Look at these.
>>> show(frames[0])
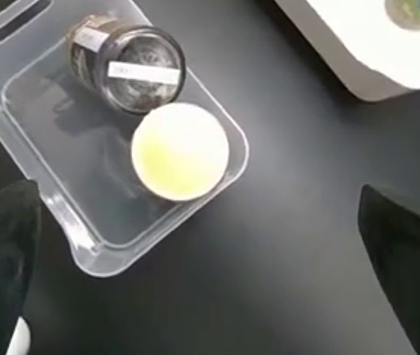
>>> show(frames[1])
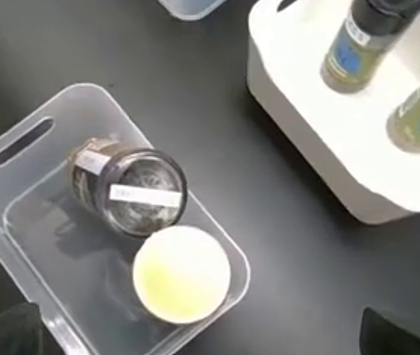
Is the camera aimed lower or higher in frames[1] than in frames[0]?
higher
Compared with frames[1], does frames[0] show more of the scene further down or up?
down
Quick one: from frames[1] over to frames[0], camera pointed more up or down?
down
